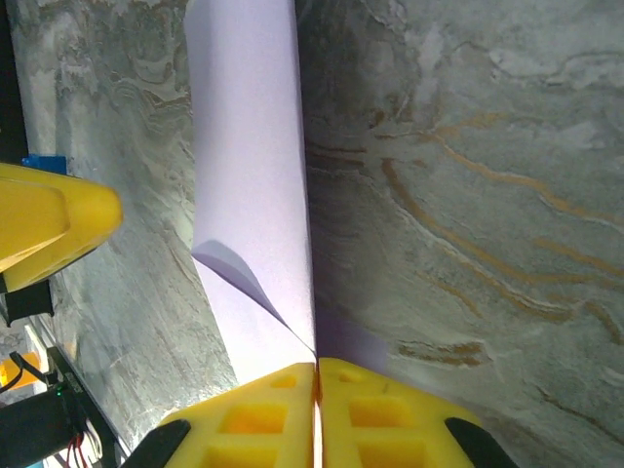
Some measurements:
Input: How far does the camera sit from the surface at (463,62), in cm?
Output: 8.0
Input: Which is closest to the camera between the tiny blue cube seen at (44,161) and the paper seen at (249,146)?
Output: paper
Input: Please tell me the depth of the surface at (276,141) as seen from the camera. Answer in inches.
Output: 4.8
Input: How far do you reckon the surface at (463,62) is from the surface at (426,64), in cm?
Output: 0.9
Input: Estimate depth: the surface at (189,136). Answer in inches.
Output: 6.5
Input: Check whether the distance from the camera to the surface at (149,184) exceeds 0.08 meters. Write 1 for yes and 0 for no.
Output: 1
